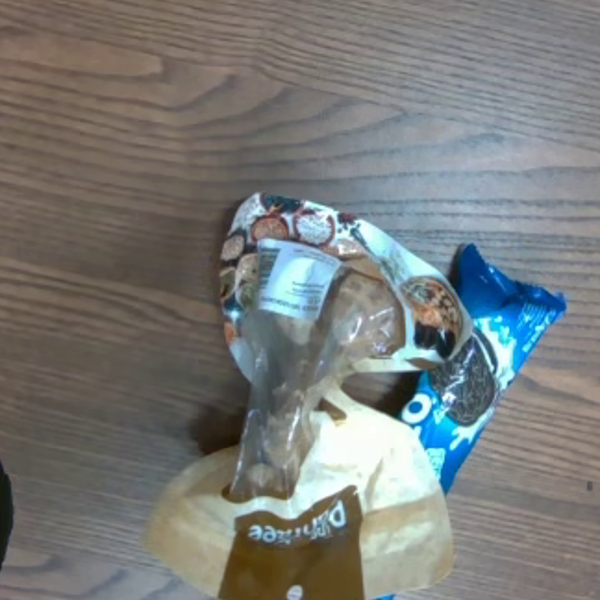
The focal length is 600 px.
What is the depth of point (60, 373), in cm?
33.0
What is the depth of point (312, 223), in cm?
29.7
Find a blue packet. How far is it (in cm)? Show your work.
Pixel: (515, 308)
Edges: (421, 444), (512, 282)
Size in pixels = √((512 − 421)² + (444 − 282)²) = 186 px
Real size ≈ 9.4 cm
Depth = focal length × real size ÷ size in pixels = 600 × 9.4 ÷ 186 = 30.3 cm
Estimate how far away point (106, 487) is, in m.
0.34
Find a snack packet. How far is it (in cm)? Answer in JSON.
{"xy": [299, 525], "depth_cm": 29.1}
